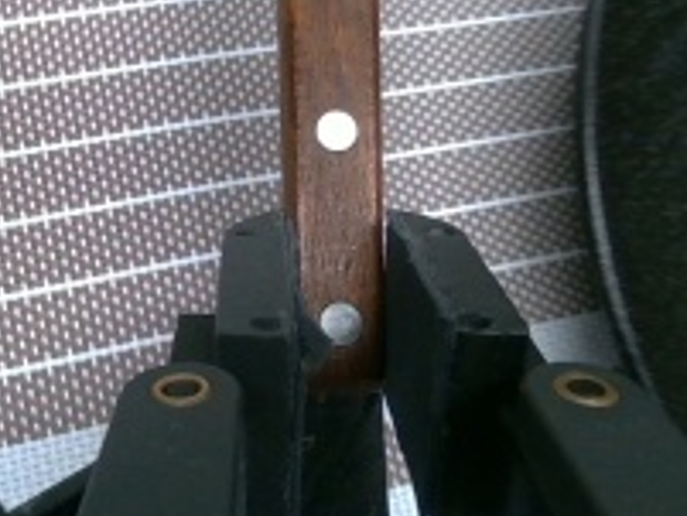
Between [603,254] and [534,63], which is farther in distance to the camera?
[534,63]

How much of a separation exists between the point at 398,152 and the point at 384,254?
53mm

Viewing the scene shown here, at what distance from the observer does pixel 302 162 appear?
96 mm

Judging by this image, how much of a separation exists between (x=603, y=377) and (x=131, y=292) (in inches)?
3.21

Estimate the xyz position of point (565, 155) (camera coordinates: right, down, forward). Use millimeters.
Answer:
(45, -21, 158)

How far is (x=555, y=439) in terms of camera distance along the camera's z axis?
0.220 feet

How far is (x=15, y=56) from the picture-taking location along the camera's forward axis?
5.18 inches

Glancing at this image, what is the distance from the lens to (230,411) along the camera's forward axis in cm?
6.7

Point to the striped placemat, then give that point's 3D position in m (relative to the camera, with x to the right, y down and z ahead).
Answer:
(1, 165), at (-0.061, -0.017, 0.127)

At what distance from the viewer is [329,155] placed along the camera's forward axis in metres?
0.10

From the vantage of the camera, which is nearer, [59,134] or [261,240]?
[261,240]

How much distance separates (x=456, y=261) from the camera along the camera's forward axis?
0.09 meters

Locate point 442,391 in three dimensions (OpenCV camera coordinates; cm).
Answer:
(1.0, 1.4, 7.9)

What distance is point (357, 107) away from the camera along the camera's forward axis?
0.321ft

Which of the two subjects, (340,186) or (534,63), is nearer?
(340,186)

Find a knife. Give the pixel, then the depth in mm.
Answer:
(326,134), 97 mm

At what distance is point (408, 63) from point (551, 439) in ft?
0.33

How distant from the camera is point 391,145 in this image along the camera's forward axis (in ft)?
0.48

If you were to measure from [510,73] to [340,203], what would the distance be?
0.250 feet
